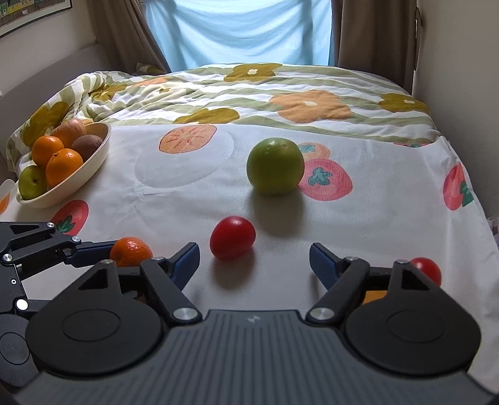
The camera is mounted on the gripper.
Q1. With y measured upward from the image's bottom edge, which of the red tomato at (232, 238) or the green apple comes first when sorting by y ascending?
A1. the red tomato

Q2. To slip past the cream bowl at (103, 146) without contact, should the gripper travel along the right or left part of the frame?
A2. right

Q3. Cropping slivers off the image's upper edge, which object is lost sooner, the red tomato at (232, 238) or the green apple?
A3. the green apple

